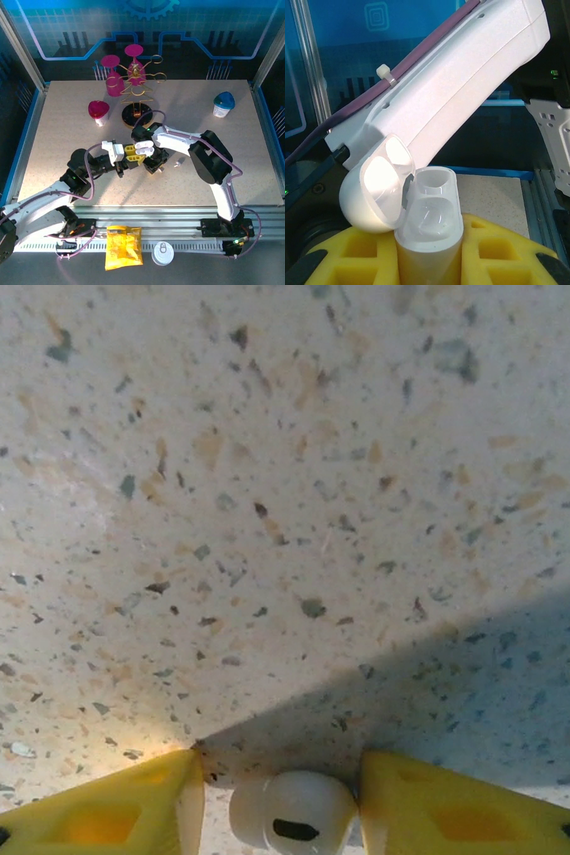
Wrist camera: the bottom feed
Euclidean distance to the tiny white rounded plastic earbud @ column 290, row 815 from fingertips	8 millimetres
